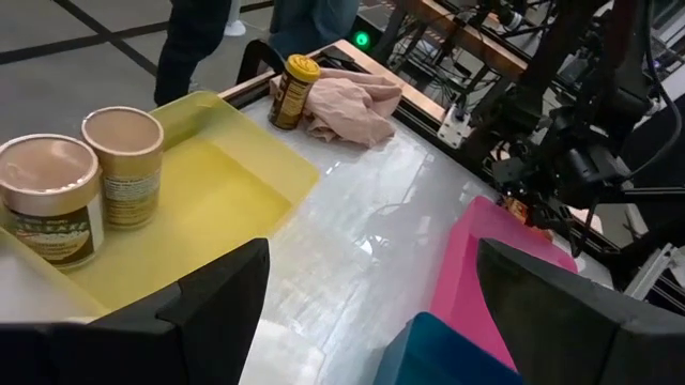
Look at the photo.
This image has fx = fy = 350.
> Tell me how far into the scene pixel (310, 363) sits, measured from the camera. I need it in meters.
0.299 m
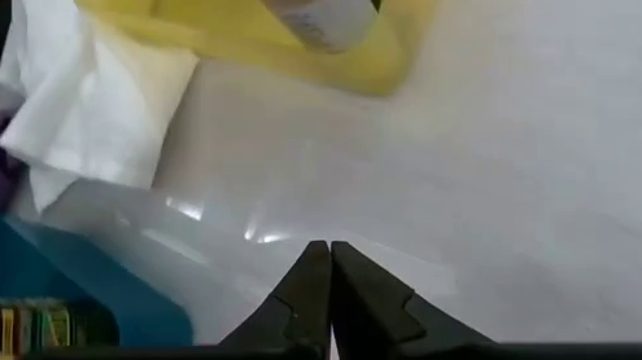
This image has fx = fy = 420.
> Tell me how far into the scene pixel (362, 90) sits, measured from the camera. I need it in meters.
0.256 m
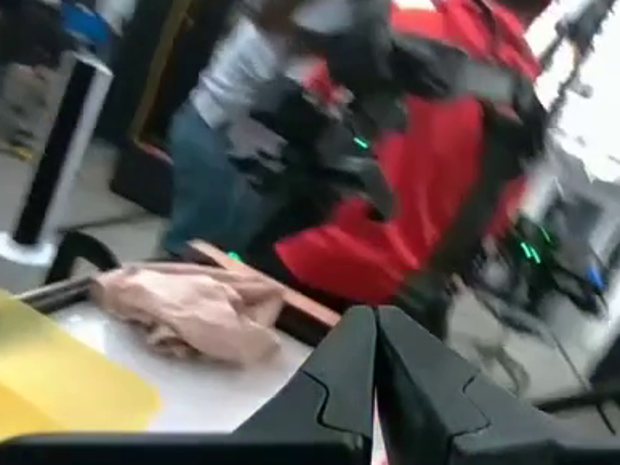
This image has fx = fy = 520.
> Tell me how far into the scene pixel (138, 74) sits, measured from the camera. I need it in meters.
3.559 m
